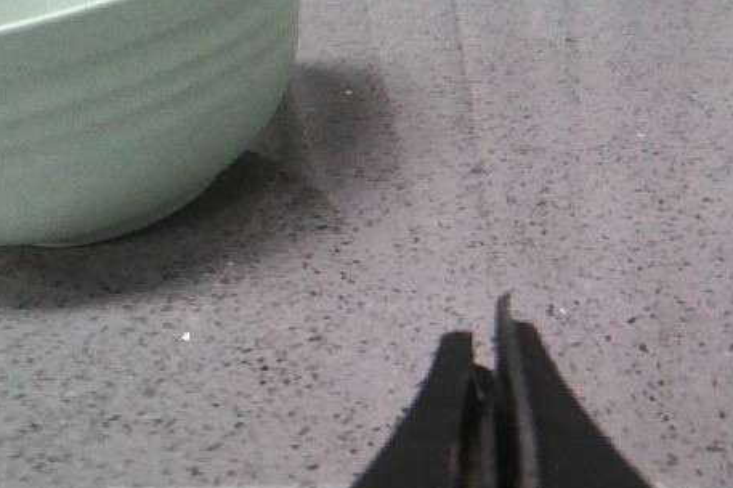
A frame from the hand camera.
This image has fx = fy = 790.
| depth to the bowl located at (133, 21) (centimeters) | 22.0 |
| Hand cam up/down from the gripper's centerline for the bowl | up |
| required lateral move for the bowl | left |
